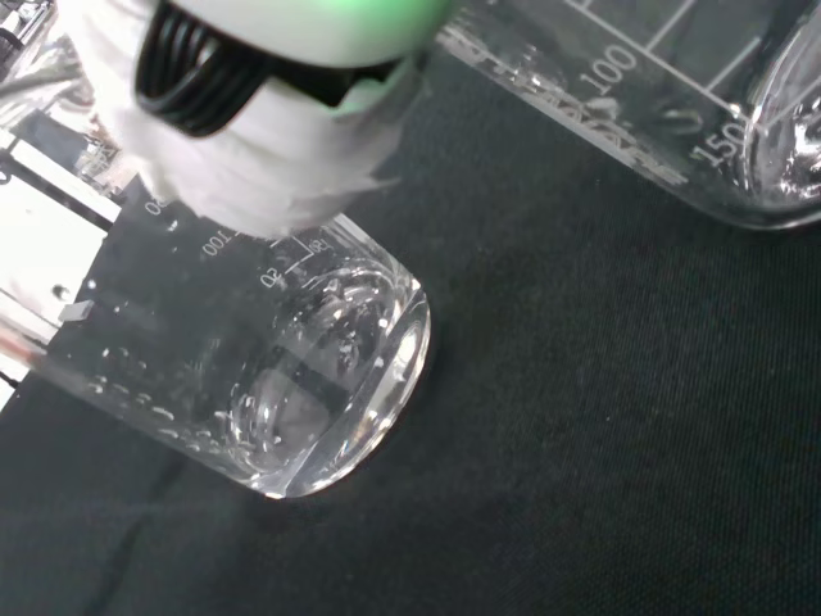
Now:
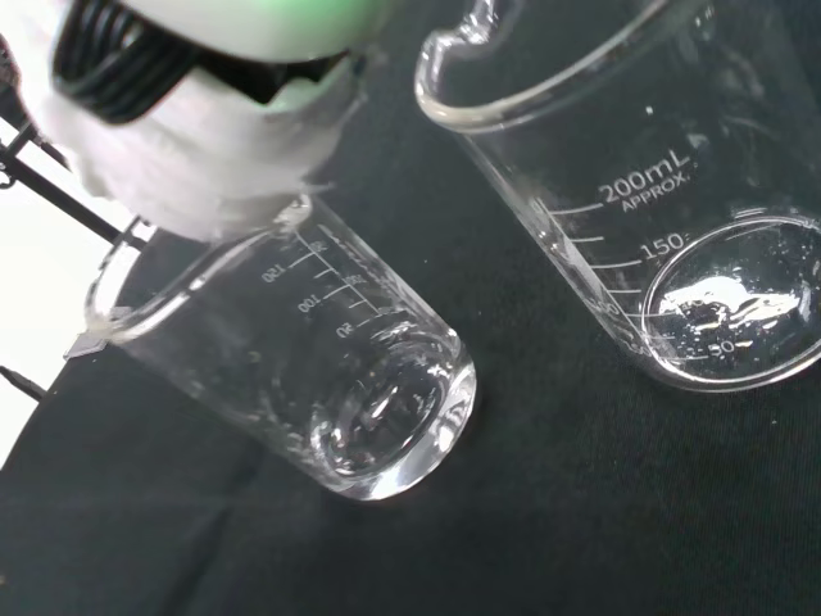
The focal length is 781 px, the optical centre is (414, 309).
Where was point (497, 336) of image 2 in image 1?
[460, 269]
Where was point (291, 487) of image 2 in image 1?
[213, 485]
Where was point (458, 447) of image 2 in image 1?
[405, 415]
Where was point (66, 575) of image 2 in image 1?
out of view
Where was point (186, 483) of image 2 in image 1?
[111, 488]
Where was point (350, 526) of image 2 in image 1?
[268, 534]
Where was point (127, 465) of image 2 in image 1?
[63, 471]
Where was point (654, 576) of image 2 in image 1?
[667, 595]
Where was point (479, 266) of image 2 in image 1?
[445, 188]
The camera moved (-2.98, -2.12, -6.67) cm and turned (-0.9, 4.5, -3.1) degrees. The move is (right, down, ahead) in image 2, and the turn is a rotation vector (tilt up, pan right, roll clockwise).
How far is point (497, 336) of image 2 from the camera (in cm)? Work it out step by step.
Match in image 1: (460, 269)
Lens distortion: small
Corrected for the turn = (460, 269) rotated by (0.9, -4.5, 3.1) degrees = (401, 258)
Parallax in x = 401 − 497 = -96 px
Pixels from centre = 401 − 414 = -13 px
Depth = (focal length × move right − pixels from centre × move ahead) / parallax = (781 × (-2.98) − (-13) × (-6.67)) / (-96) = (-2327.38 − 86.71) / (-96) = -2414.09 / (-96) = 25.1 cm
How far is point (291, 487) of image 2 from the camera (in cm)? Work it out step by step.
Match in image 1: (213, 485)
Lens distortion: small
Corrected for the turn = (213, 485) rotated by (0.9, -4.5, 3.1) degrees = (138, 463)
Parallax in x = 138 − 291 = -153 px
Pixels from centre = 138 − 414 = -276 px
Depth = (focal length × move right − pixels from centre × move ahead) / parallax = (781 × (-2.98) − (-276) × (-6.67)) / (-153) = (-2327.38 − 1840.92) / (-153) = -4168.3 / (-153) = 27.2 cm
